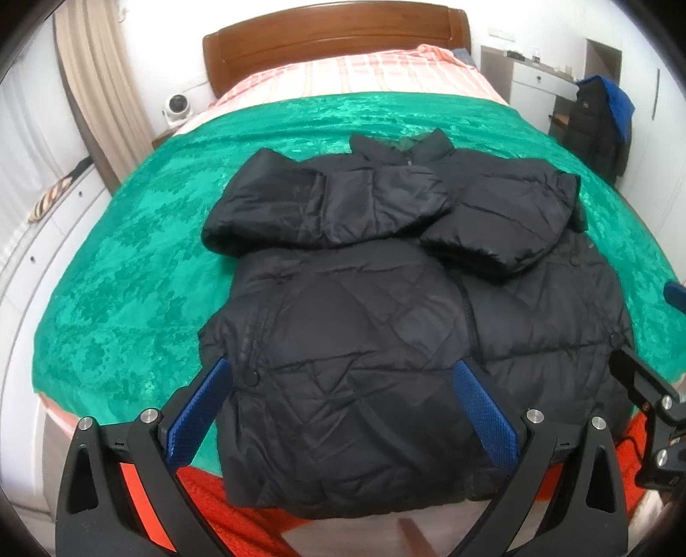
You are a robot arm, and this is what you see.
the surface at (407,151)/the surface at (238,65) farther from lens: The surface at (238,65).
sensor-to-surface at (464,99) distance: 32.9 inches.
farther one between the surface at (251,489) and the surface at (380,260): The surface at (380,260).
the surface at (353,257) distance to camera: 10.9 inches.
